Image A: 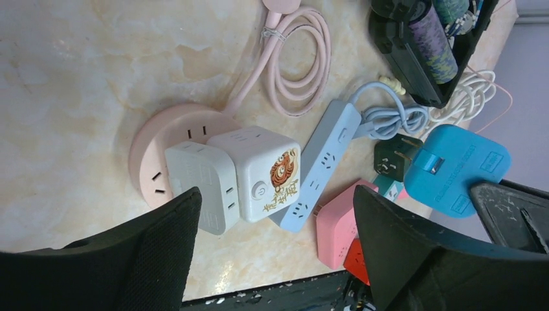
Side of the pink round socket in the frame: left.
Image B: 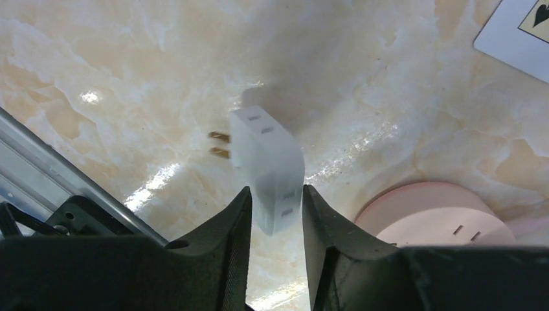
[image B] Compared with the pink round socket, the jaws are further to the left in the image.
